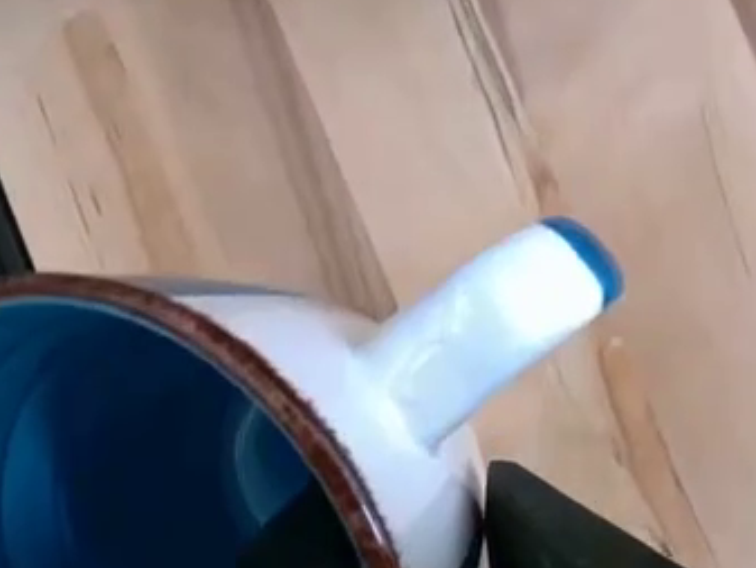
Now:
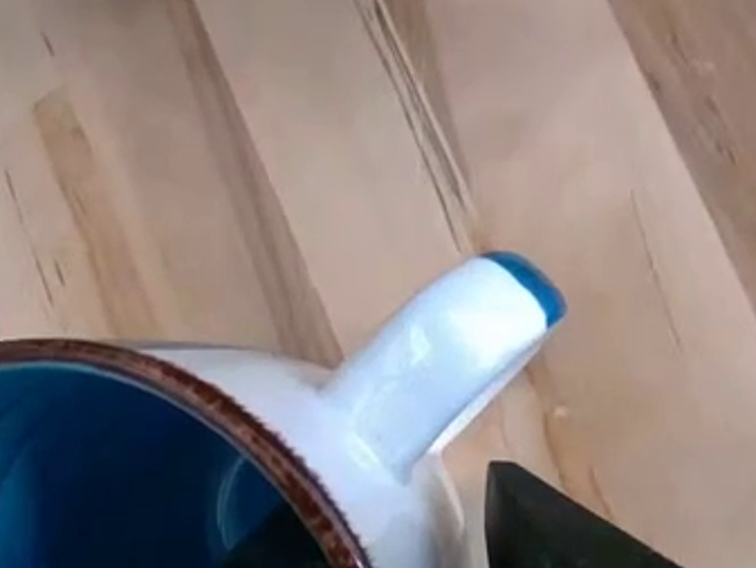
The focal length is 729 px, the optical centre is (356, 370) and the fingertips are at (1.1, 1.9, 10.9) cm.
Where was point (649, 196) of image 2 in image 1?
[720, 108]
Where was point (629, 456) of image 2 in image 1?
[688, 389]
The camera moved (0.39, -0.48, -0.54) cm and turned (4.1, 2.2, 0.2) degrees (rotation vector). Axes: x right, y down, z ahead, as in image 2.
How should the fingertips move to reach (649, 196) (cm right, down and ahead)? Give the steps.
Match in image 1: (720, 108)
Lens distortion: small
Without the rotation = (720, 108) rotated by (-4.1, -2.2, -0.2) degrees = (677, 168)
Disparity in x = 677 − 649 = 28 px
Pixels from centre = 677 − 356 = 321 px
Depth = (focal length × move right − pixels from centre × move ahead) ÷ disparity = (729 × 0.39 − 321 × (-0.54)) ÷ 28 = (284.31 − (-173.34)) ÷ 28 = 457.65 ÷ 28 = 16.3 cm
Right of the camera = (x − centre x) × depth ÷ focal length = (649 − 356) × 16.3 ÷ 729 = 6.6 cm
Down from the camera = (y − centre y) × depth ÷ focal length = (196 − 370) × 16.3 ÷ 729 = -3.9 cm
Offset = (right, down, depth) − fingertips = (6.6, -3.9, 16.3) − (1.1, 1.9, 10.9) = (5.5, -5.8, 5.4) cm
Would closing now pinch that exact spot? no
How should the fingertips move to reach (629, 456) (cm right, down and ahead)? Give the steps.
Match in image 1: (688, 389)
Lens distortion: small
Without the rotation = (688, 389) rotated by (-4.1, -2.2, -0.2) degrees = (656, 440)
Disparity in x = 656 − 629 = 27 px
Pixels from centre = 656 − 356 = 300 px
Depth = (focal length × move right − pixels from centre × move ahead) ÷ disparity = (729 × 0.39 − 300 × (-0.54)) ÷ 27 = (284.31 − (-162)) ÷ 27 = 446.31 ÷ 27 = 16.5 cm
Right of the camera = (x − centre x) × depth ÷ focal length = (629 − 356) × 16.5 ÷ 729 = 6.2 cm
Down from the camera = (y − centre y) × depth ÷ focal length = (456 − 370) × 16.5 ÷ 729 = 1.9 cm
Offset = (right, down, depth) − fingertips = (6.2, 1.9, 16.5) − (1.1, 1.9, 10.9) = (5.1, 0.0, 5.6) cm
Would closing now pinch that exact spot? no
